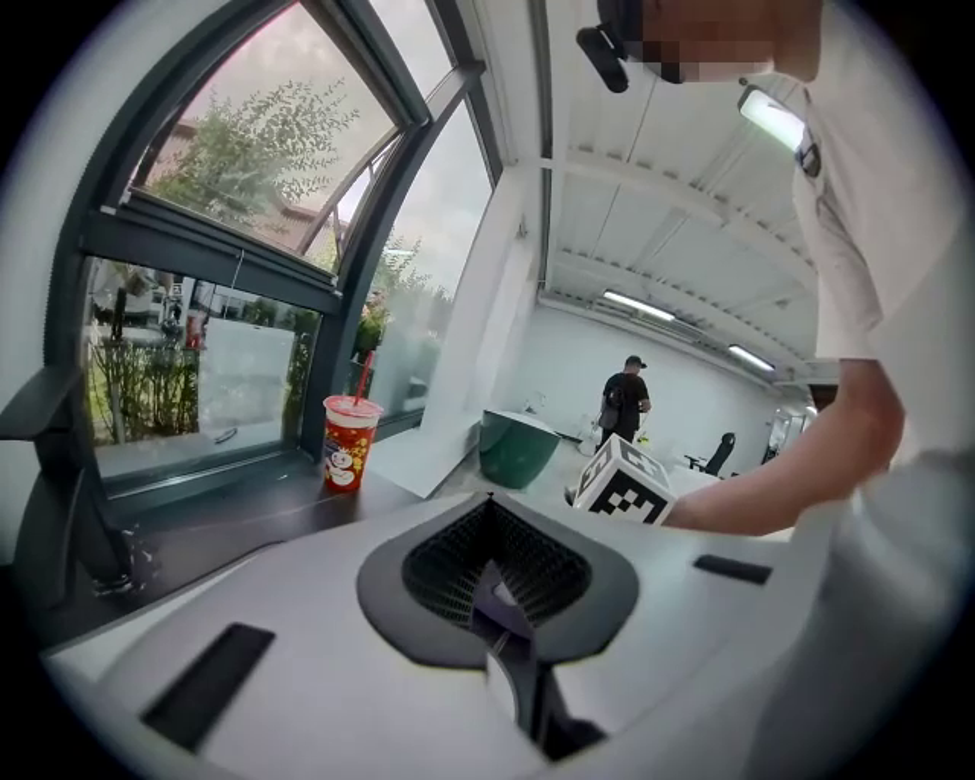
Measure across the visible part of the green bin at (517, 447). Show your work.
Actual size ≈ 66.0 cm
Edges: (480, 433), (544, 465)
Size in the image = √((544 - 480)² + (465 - 433)²) = 72 px
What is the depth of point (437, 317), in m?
1.727
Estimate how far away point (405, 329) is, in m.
1.407
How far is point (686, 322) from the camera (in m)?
3.284
